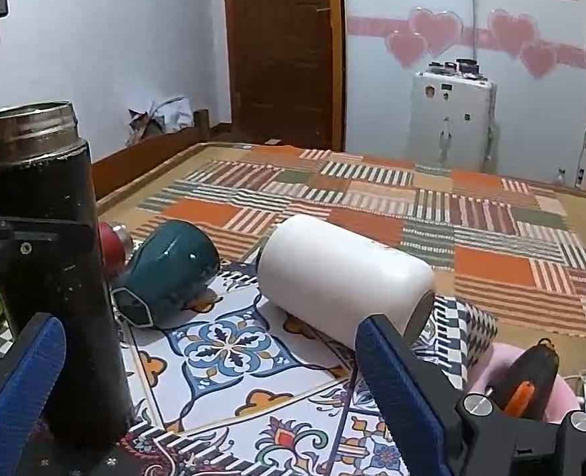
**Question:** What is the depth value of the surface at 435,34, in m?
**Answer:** 1.84

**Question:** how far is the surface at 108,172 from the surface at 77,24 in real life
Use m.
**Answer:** 1.00

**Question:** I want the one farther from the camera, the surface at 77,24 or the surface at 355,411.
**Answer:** surface at 77,24

